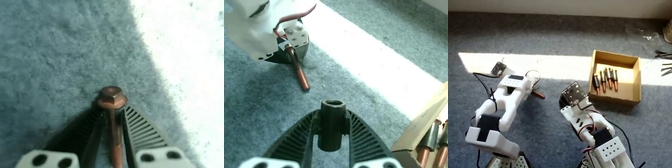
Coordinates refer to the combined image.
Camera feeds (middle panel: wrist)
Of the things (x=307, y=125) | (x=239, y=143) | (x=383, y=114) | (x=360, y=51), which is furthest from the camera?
(x=360, y=51)

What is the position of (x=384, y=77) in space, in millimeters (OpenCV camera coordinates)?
(70, -10, 249)

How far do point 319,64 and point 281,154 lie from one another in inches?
6.89

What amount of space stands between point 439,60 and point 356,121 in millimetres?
254

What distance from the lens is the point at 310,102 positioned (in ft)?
0.69

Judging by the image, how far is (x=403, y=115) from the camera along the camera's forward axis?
223 millimetres

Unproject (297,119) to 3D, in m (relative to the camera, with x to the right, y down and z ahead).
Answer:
(-0.053, 0.044, 0.197)

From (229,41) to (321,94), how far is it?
159 mm

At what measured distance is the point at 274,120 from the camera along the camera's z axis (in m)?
0.19

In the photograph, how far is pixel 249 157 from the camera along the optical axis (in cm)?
17.1

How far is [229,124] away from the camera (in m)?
0.18

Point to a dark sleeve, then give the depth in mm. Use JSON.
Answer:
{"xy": [331, 123], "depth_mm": 119}

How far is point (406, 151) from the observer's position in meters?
0.15

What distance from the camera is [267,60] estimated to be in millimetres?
200

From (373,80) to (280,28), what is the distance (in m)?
0.16

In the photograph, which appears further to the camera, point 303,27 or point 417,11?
point 417,11

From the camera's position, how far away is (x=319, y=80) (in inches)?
8.96

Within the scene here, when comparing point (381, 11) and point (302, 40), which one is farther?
point (381, 11)
